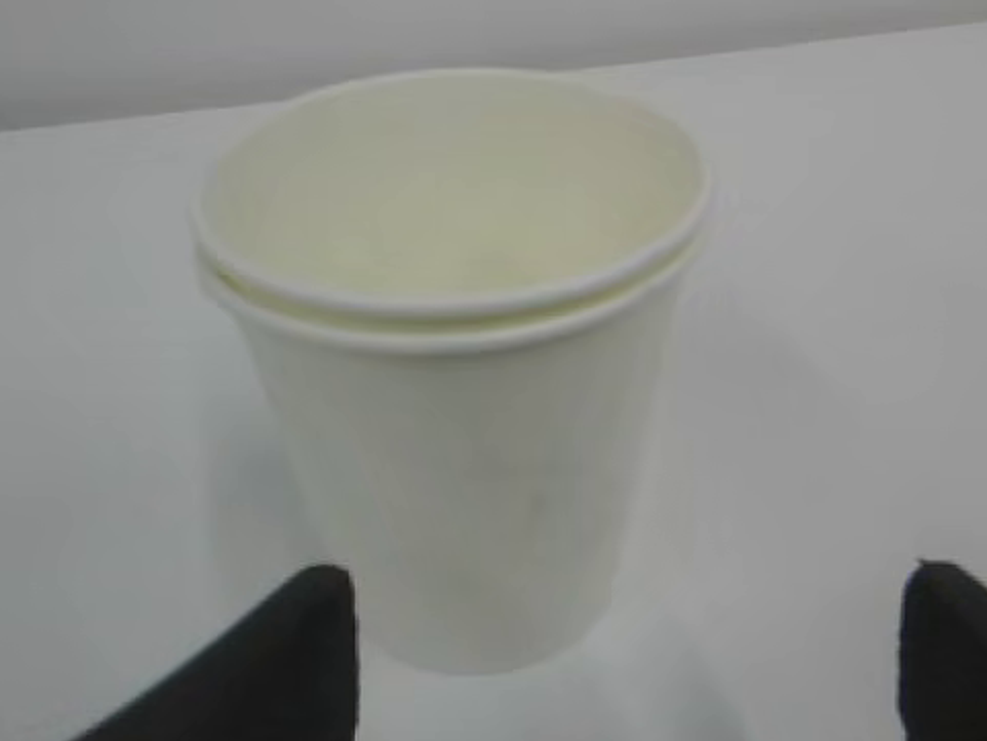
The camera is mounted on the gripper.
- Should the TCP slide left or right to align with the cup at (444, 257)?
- left
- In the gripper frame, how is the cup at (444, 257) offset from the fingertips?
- 0.033 m left / 0.026 m up / 0.078 m forward
